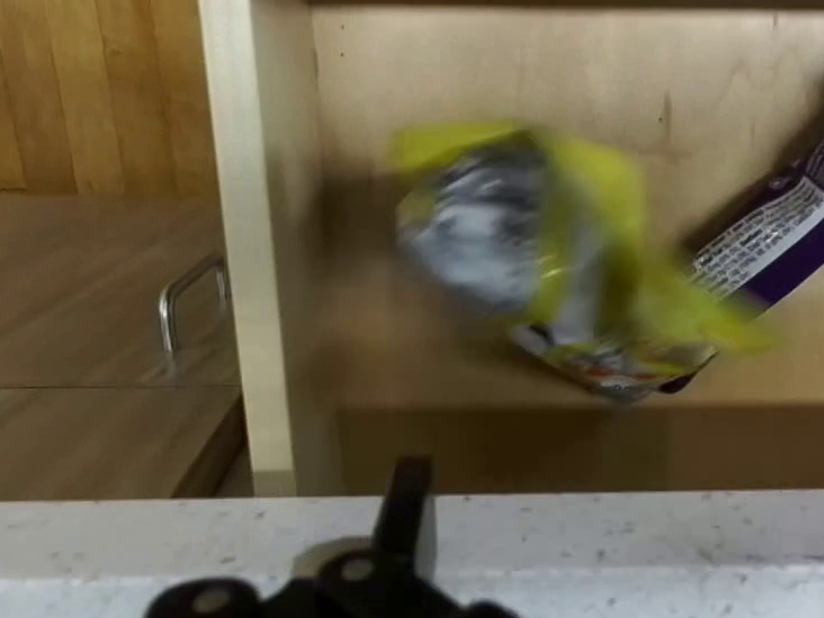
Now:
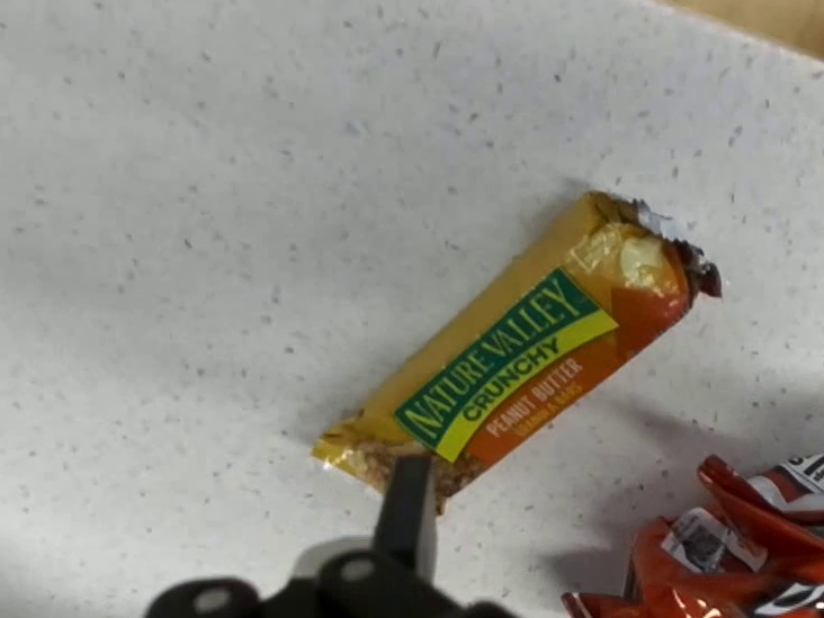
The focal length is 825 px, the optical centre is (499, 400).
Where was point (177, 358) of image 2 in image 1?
out of view
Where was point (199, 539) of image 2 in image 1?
out of view
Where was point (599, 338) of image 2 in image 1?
out of view
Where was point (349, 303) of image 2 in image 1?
out of view
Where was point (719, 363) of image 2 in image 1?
out of view
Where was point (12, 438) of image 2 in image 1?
out of view
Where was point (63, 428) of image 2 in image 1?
out of view
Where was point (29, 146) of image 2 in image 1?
out of view
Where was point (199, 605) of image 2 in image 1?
on the gripper
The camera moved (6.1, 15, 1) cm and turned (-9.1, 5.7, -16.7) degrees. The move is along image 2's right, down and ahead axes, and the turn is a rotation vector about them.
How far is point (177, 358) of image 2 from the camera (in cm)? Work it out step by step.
Same point in image 1: out of view, so can't triangulate
Depth by eye ≈ 25.9 cm
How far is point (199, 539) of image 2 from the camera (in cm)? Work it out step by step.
Same point in image 1: out of view, so can't triangulate
Depth by eye ≈ 29.4 cm
